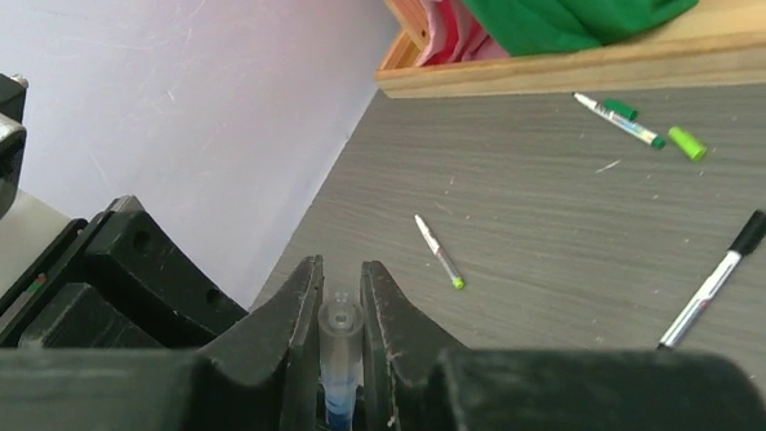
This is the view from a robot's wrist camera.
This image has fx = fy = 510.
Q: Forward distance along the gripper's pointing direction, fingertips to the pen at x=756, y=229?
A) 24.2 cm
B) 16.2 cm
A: B) 16.2 cm
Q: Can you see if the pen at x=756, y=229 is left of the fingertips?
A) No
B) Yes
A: A) No
